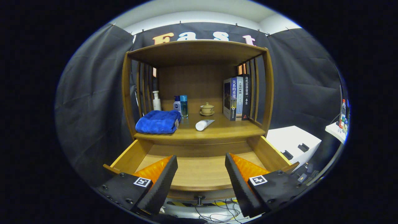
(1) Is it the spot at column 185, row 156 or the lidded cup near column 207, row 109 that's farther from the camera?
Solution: lidded cup near column 207, row 109
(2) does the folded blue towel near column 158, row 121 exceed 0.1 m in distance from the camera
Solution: Yes
